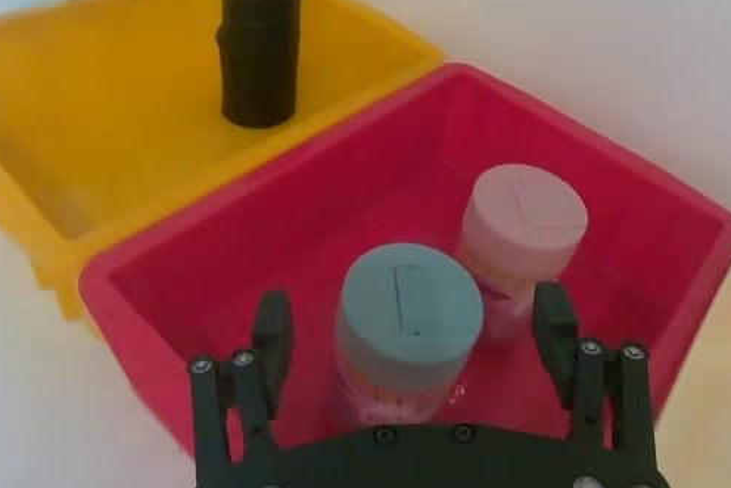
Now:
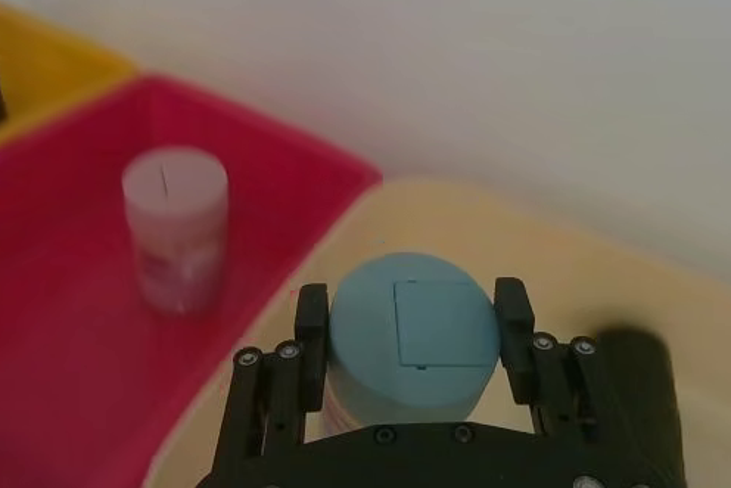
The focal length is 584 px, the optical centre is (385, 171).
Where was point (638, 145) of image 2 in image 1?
out of view
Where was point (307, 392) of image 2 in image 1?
on the gripper
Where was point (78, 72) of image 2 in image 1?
[374, 53]
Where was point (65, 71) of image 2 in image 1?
[359, 50]
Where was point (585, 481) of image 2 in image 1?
on the gripper
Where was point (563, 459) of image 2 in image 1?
on the gripper
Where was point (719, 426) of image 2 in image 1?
out of view
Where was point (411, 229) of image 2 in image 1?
out of view
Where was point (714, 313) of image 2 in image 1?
out of view
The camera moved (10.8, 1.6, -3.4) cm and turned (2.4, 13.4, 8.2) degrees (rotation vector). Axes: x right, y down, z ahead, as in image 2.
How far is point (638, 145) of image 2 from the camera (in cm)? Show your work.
In image 1: out of view, so can't triangulate
Depth by eye ≈ 35.3 cm
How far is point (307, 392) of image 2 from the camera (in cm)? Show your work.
In image 1: it moves with the camera, so can't triangulate
Depth by eye ≈ 14.1 cm
